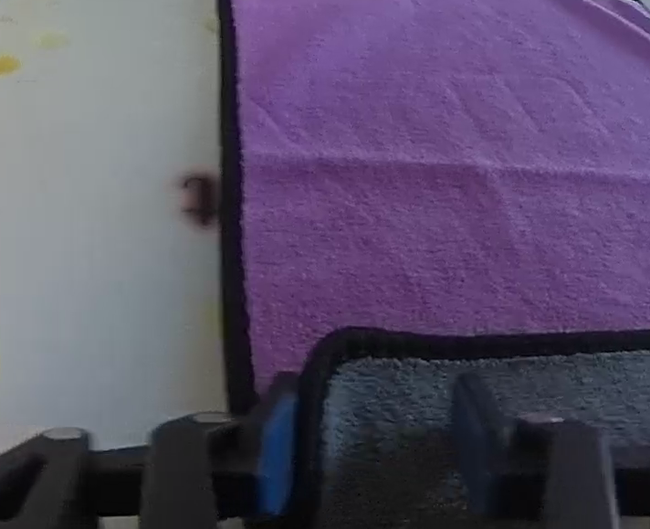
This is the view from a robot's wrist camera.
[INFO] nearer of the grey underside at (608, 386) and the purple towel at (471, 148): grey underside
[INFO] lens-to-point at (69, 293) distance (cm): 18.5
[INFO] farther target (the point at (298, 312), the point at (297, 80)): point at (297, 80)
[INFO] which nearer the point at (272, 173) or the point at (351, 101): point at (272, 173)
